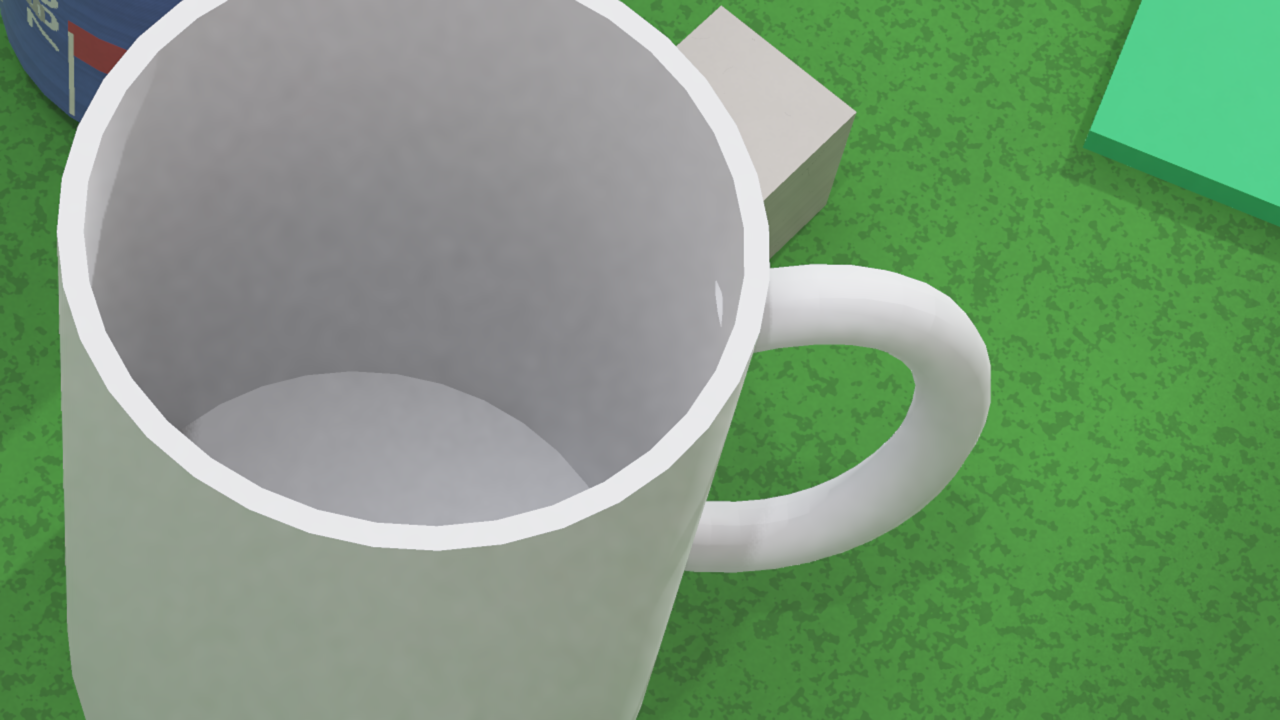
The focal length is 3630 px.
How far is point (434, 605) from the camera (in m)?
0.417
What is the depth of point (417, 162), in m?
0.484
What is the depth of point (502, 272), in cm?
50.3
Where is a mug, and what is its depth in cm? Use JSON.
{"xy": [434, 363], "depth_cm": 53.0}
